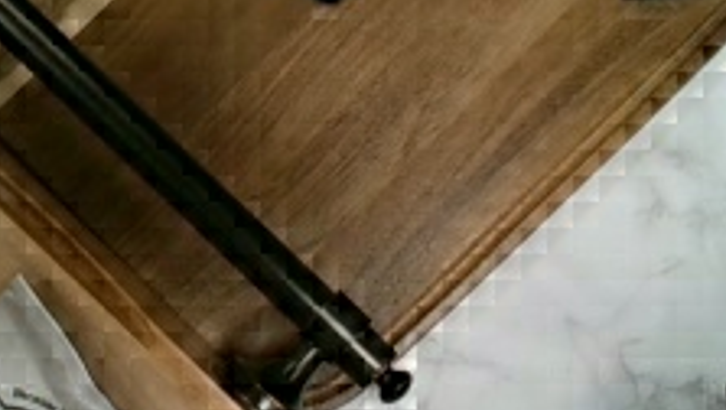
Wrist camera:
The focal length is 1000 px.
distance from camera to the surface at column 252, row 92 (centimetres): 49
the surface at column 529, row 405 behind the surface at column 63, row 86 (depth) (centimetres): 8
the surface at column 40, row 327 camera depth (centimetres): 44
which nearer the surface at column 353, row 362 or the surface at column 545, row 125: surface at column 353, row 362
